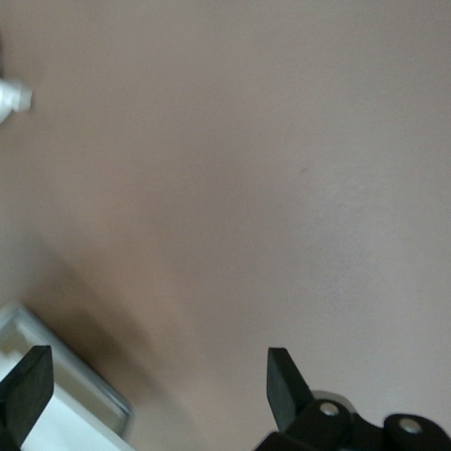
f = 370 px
Input: wrist view, how much up or down to line the jaws with the white curved clip?
Output: 0.184 metres up.
Input: Does the TCP fall short of the white curved clip after 0.6 metres along its heading?
Output: No.
Input: so is the white curved clip left of the tool tip or what
Output: Yes.
